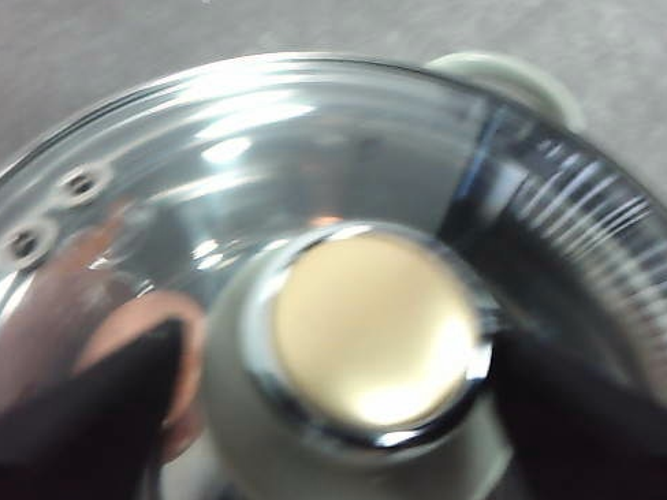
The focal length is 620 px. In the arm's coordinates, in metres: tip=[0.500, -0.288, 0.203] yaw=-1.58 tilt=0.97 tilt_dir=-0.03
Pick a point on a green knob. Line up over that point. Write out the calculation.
Green knob: pixel (377, 335)
Spot straight below the gripper: (330, 332)
Offset right in the image ~ 0.009 m
Offset up in the image ~ -0.007 m
Image right, in the arm's axes = (cos(yaw), sin(yaw)) = (cos(-1.58), sin(-1.58)) = (-0.009, -1.000)
Image up, in the arm's axes = (-sin(yaw), cos(yaw)) = (1.000, -0.009)
Move = offset right * image right + offset up * image up = 0.009 * (-0.009, -1.000) + (-0.007) * (1.000, -0.009) = (-0.007, -0.009) m
Target = tip + move = (0.500, -0.288) + (-0.007, -0.009) = (0.493, -0.297) m
Distance to move = sqrt((-0.007)**2 + (-0.009)**2) = 0.011 m
Already lined up (within 0.02 m)? 0.011 < 0.02, so yes
